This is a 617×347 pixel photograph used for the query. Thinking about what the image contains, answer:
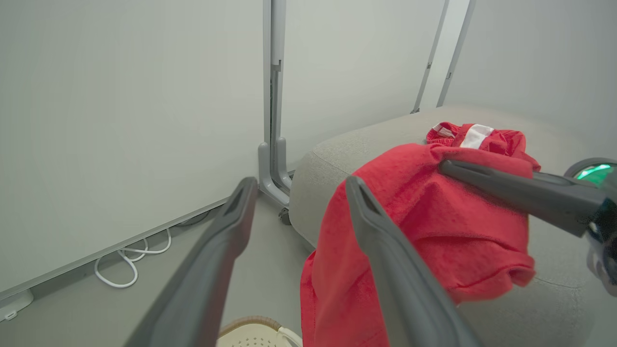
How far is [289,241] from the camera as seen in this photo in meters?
0.75

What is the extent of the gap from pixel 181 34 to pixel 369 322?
2.058ft

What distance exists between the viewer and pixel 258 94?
71.7cm

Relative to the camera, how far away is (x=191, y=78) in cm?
56.4

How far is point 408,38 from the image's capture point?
3.716ft

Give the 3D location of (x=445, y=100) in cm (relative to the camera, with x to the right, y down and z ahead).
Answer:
(82.2, -39.6, 139.4)

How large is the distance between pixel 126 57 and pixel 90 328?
1.929 ft

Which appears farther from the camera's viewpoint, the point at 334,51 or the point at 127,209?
the point at 334,51

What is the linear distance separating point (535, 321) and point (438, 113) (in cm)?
74.0

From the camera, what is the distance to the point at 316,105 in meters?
0.91

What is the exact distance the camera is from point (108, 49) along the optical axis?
438 millimetres

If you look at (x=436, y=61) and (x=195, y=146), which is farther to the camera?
(x=436, y=61)

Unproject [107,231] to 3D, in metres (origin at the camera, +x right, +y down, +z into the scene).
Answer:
(-0.498, 0.162, 0.565)

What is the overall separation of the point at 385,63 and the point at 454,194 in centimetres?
111.4

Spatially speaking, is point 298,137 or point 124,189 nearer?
point 124,189

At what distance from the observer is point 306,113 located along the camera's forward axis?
35.19 inches

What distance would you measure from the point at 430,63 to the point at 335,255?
1.56 m

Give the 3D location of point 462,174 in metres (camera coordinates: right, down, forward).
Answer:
(0.099, 0.005, 0.150)

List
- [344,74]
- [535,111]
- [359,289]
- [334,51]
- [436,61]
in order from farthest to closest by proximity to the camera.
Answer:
[436,61] > [535,111] > [344,74] > [334,51] > [359,289]

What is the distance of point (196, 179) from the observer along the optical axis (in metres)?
0.69

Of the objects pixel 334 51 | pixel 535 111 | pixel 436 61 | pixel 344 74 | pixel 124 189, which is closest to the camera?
pixel 124 189

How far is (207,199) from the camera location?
73.5 centimetres

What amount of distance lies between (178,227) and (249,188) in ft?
2.63
